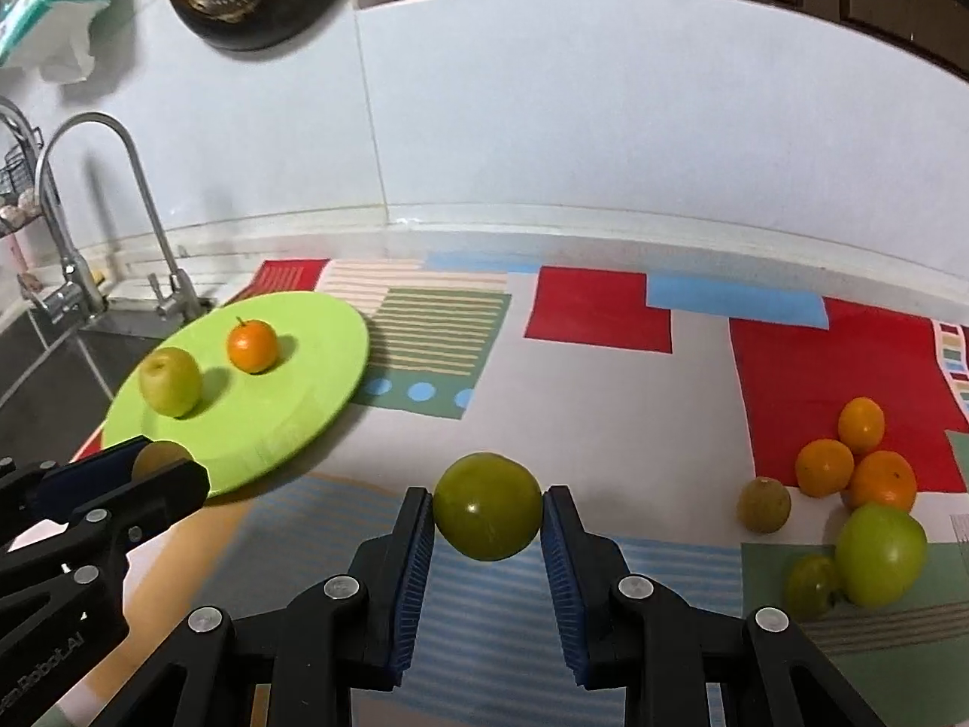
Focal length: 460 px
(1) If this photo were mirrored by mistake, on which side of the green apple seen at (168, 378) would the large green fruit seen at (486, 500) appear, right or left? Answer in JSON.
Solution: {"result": "left"}
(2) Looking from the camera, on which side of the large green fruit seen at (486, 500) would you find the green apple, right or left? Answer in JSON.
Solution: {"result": "left"}
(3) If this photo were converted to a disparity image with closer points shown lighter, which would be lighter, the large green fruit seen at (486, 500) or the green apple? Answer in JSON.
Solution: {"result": "the large green fruit"}
